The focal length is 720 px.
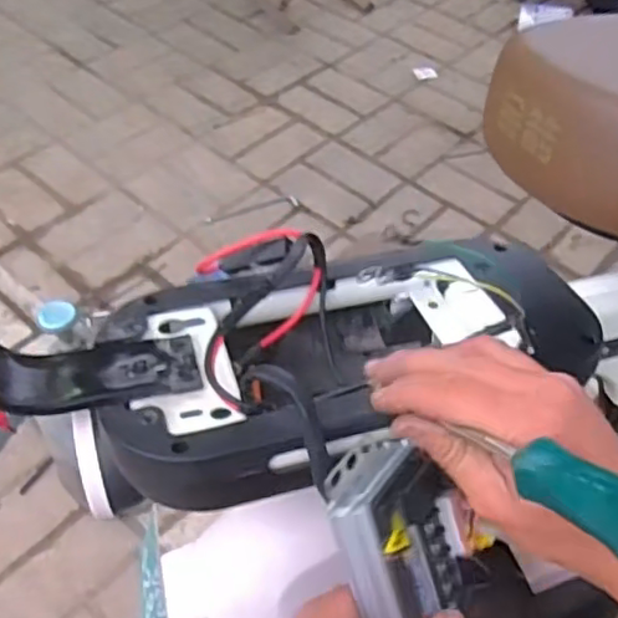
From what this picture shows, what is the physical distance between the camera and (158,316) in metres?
0.506

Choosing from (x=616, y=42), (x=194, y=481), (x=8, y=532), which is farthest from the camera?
(x=8, y=532)

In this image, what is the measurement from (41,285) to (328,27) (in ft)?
3.117

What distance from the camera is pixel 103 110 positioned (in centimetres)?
150.8

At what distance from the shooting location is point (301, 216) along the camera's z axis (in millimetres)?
1312

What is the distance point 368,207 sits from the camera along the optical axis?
133.5cm

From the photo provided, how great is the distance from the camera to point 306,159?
55.91 inches

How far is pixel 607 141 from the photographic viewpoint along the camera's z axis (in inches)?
15.35

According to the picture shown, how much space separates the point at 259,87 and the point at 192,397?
4.113 feet

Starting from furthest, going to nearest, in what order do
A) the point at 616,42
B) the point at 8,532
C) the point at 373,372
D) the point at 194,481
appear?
the point at 8,532
the point at 616,42
the point at 194,481
the point at 373,372

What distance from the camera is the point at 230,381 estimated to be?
0.447 m

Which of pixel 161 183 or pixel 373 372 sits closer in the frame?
pixel 373 372

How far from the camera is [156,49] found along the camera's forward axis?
5.426 feet

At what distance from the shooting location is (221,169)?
1399 millimetres

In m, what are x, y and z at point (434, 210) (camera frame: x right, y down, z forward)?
(0.234, -0.182, 1.325)

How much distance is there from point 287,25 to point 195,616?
1.444 m

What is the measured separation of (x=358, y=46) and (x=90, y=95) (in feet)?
2.042

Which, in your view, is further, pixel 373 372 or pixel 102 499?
pixel 102 499

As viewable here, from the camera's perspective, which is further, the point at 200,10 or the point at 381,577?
the point at 200,10

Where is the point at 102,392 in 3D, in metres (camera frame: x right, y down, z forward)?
(-0.125, 0.050, 0.448)

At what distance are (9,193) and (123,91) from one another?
0.356 meters

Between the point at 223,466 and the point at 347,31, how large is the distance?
1.523m

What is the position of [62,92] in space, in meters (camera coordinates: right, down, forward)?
(-0.513, -0.454, 1.542)
